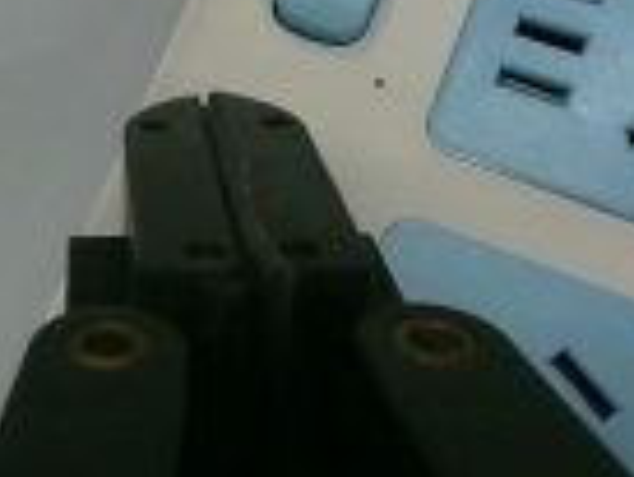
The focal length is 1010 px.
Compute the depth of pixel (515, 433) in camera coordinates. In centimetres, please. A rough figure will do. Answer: 7 centimetres
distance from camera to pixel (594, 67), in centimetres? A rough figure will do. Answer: 12 centimetres
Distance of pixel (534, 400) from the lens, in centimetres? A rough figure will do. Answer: 7 centimetres
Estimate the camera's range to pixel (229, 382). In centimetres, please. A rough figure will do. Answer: 8 centimetres
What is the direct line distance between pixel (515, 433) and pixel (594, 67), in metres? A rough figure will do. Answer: 0.06 metres
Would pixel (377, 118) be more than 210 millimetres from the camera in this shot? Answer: no
